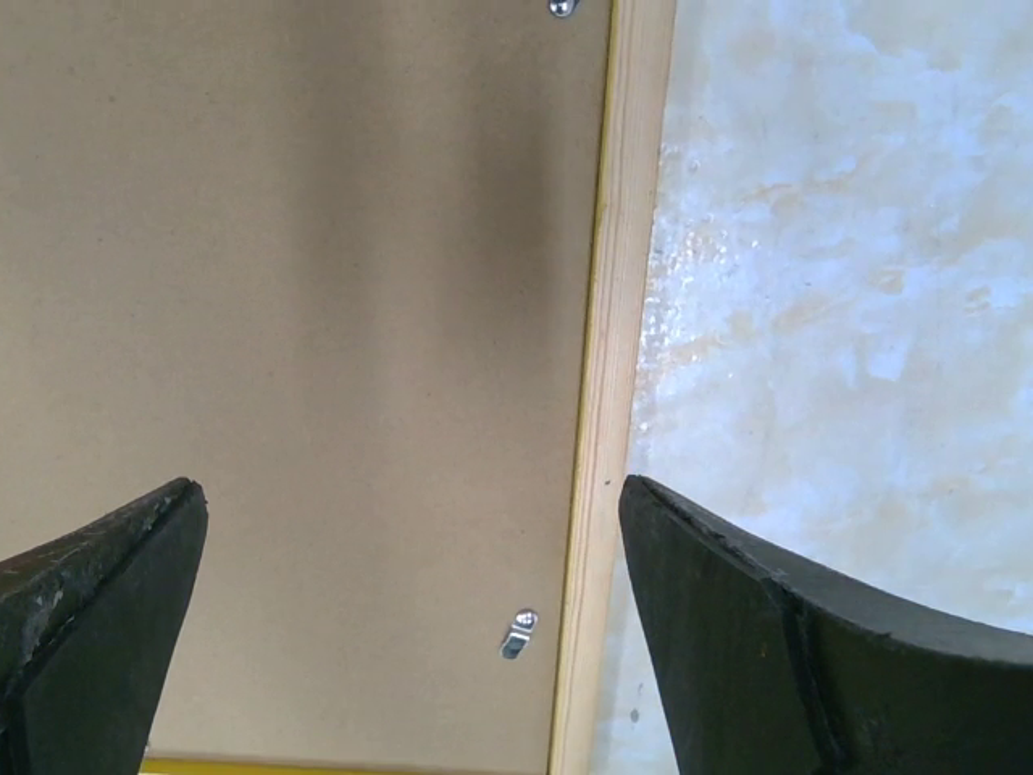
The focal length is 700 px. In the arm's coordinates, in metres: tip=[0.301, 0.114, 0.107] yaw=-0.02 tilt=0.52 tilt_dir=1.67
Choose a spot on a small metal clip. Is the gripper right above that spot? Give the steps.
Small metal clip: at (526, 620)
Where the gripper would land: (434, 358)
Offset right in the image ≈ 0.037 m
Offset up in the image ≈ -0.109 m
Image right, in the arm's axes = (cos(yaw), sin(yaw)) = (cos(-0.02), sin(-0.02)) = (1.000, -0.020)
Image up, in the arm's axes = (-sin(yaw), cos(yaw)) = (0.020, 1.000)
Move = offset right × image right + offset up × image up = 0.037 × (1.000, -0.020) + (-0.109) × (0.020, 1.000) = (0.035, -0.110) m
New position = tip + move = (0.301, 0.114) + (0.035, -0.110) = (0.336, 0.004) m
Length of the move = √(0.035² + (-0.110)²) = 0.115 m
Lined up (within 0.02 m)? 0.115 ≥ 0.02, so no
